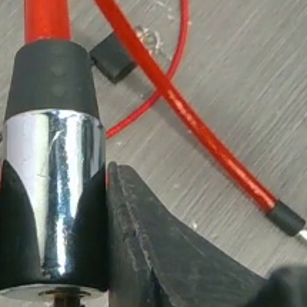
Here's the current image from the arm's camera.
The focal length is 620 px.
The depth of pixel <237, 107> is 52.1 centimeters.
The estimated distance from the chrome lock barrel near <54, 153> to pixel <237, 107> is 39.8 centimeters.
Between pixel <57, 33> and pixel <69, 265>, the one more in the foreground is pixel <69, 265>.
